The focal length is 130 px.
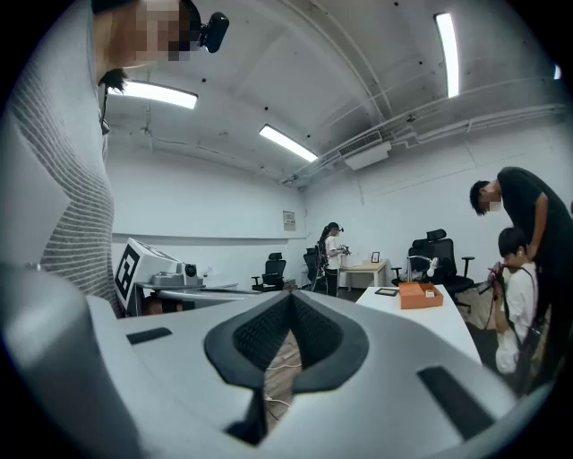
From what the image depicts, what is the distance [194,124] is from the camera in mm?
1662

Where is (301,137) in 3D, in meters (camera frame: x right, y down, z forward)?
(0.209, -1.813, 2.510)

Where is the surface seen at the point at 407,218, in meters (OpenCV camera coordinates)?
(2.376, -0.117, 2.209)

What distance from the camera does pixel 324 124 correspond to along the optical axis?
2.20m

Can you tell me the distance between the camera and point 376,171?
106.70 inches

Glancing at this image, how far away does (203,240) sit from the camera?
7.238ft

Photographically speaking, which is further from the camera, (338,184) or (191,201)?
(338,184)

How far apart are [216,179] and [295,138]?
1871 millimetres

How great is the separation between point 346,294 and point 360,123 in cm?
371.9

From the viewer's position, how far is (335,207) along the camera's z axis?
3.49 metres

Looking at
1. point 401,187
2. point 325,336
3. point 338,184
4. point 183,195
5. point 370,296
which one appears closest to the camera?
point 325,336

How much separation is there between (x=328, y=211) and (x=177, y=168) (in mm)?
3669

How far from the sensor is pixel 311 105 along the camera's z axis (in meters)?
1.79

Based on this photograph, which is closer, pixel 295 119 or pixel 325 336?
pixel 325 336

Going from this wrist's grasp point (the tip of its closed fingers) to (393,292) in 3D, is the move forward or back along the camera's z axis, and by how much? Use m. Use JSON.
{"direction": "forward", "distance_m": 0.656}

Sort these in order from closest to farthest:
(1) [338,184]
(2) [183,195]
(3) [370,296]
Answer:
(3) [370,296] → (2) [183,195] → (1) [338,184]

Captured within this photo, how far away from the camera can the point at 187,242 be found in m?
2.01

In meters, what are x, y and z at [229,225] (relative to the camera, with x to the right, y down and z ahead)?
(-1.254, 0.028, 2.570)

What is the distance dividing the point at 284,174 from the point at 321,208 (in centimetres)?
144.4

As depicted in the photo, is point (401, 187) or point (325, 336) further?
point (401, 187)

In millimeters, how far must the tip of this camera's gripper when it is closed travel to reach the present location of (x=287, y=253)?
3544

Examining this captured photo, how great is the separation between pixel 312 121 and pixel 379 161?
5.993 ft

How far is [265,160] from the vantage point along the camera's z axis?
9.718 ft

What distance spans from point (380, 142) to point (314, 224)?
2.70 m

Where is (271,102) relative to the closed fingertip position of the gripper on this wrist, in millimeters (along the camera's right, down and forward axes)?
(-305, -1986, 1570)

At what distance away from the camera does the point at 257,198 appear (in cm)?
313.5

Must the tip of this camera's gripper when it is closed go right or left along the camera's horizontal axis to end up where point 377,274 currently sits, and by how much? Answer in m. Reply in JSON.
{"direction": "right", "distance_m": 1.356}
